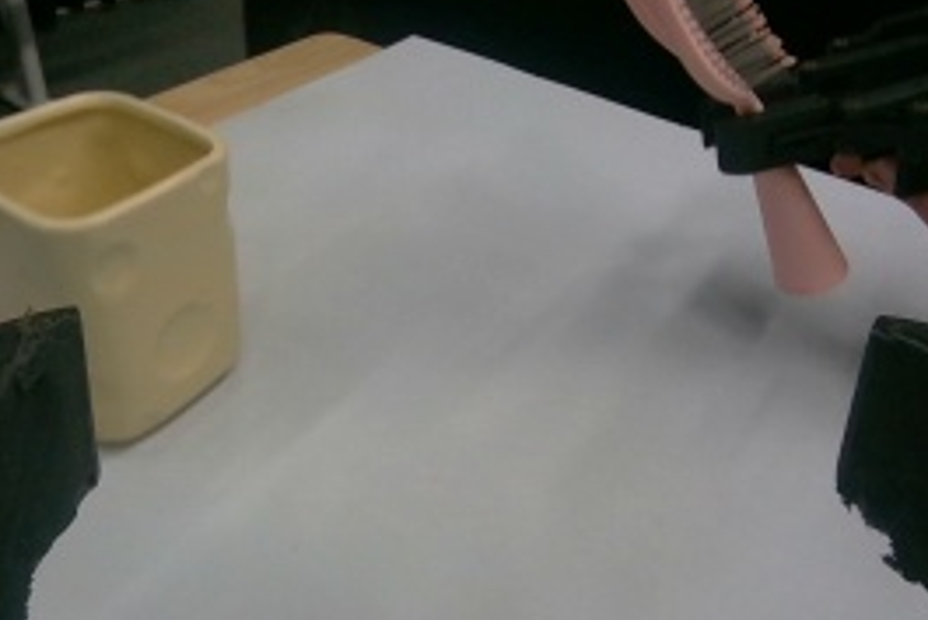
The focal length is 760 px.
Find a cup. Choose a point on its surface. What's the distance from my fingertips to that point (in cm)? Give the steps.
Where the fingertips would meet: at (460, 363), depth ≈ 11.4 cm
Cup: at (82, 183), depth ≈ 31.9 cm
Forward = object depth - fingertip depth = 31.9 - 11.4 = 20.5 cm
Right of the fingertips ≈ -14.1 cm
Down from the fingertips ≈ -6.2 cm
Total distance = √(forward² + right² + down²) = √(20.5² + (-14.1)² + (-6.2)²) = 25.6 cm
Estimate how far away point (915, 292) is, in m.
0.433
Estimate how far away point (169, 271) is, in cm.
27.4
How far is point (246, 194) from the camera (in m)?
0.462
